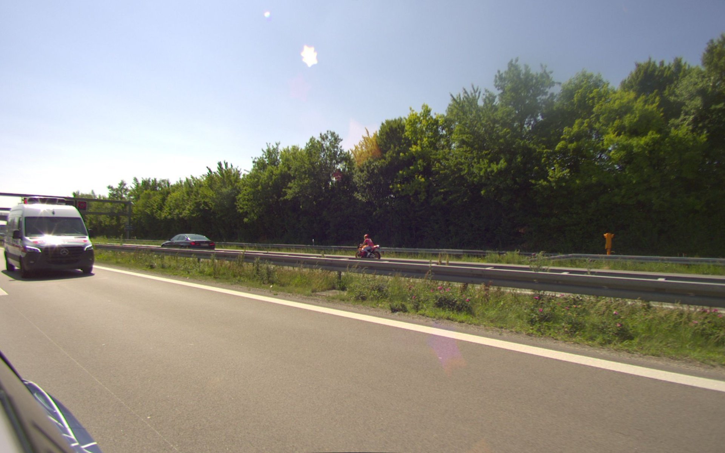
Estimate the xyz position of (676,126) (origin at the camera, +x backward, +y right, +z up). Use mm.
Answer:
(-23291, 19749, 5949)

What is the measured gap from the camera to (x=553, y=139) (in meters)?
26.4

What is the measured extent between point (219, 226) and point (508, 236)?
42.5 m

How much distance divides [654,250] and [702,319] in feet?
71.2

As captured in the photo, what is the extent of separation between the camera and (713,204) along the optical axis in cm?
2135

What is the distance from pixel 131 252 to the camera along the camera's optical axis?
63.2 feet

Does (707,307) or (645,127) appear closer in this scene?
(707,307)

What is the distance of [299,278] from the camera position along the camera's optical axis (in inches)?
408

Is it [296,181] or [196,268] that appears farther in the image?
[296,181]

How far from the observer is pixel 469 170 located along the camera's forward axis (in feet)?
96.9

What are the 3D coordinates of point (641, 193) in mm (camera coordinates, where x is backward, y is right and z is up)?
(-22955, 17361, 1904)

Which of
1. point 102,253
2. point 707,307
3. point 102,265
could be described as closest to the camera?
point 707,307

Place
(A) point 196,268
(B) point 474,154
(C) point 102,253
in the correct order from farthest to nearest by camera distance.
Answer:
(B) point 474,154 > (C) point 102,253 > (A) point 196,268

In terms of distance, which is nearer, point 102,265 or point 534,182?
point 102,265

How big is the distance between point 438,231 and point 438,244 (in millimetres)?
1276

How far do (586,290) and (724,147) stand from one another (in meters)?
24.3

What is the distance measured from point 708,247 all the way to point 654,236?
2.47 m

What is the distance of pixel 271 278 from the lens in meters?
10.4

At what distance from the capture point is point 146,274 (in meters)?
13.6

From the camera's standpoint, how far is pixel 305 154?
46245 mm

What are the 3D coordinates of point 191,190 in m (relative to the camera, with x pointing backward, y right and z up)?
(-66.26, -29.08, 5.91)

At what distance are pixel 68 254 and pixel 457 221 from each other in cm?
2589

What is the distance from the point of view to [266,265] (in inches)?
414
